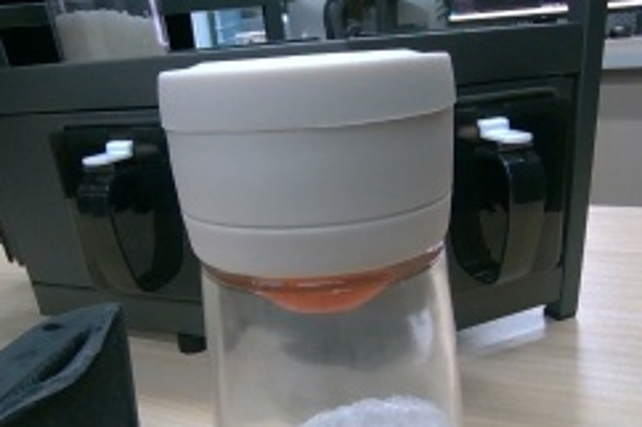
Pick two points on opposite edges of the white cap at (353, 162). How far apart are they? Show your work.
Actual span ≈ 5.3 cm
Opposite edges: (175, 174), (450, 156)
Span in the image = √((450 − 175)² + (174 − 156)²) = 276 px
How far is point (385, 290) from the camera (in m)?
0.11
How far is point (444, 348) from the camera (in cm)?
12.9
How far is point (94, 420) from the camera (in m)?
0.08
